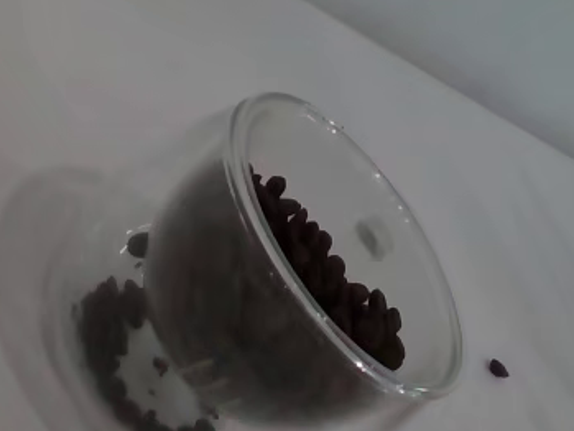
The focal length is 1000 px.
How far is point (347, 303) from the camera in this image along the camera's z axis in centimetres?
26.4

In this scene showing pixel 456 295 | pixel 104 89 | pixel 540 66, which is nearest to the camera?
pixel 104 89

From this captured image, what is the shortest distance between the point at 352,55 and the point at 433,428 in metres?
0.25

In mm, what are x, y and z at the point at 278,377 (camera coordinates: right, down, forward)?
(-2, 37, 230)

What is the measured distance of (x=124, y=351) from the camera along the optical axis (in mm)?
275

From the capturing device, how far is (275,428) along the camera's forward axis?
0.799 ft

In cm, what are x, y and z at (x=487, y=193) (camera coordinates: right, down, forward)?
(12.5, -1.4, 62.5)

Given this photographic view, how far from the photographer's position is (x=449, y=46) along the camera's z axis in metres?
0.67

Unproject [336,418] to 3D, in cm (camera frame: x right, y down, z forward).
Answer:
(1.2, 4.9, 23.8)

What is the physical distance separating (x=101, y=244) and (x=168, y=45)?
136 millimetres

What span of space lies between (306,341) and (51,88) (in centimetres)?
15.1

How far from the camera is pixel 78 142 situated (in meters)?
0.32

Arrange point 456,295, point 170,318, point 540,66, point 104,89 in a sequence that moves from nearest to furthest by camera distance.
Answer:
point 170,318
point 104,89
point 456,295
point 540,66

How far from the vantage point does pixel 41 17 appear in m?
0.35

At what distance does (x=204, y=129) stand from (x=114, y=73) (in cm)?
4.3

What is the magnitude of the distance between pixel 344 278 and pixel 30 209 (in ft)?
0.30

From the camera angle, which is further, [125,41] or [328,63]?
[328,63]

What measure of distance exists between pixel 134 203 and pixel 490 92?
464mm

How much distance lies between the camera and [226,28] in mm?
461

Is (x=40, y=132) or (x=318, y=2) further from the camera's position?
(x=318, y=2)

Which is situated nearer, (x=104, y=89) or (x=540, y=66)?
(x=104, y=89)

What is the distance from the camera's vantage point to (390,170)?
1.709 feet

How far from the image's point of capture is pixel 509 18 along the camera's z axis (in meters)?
0.66
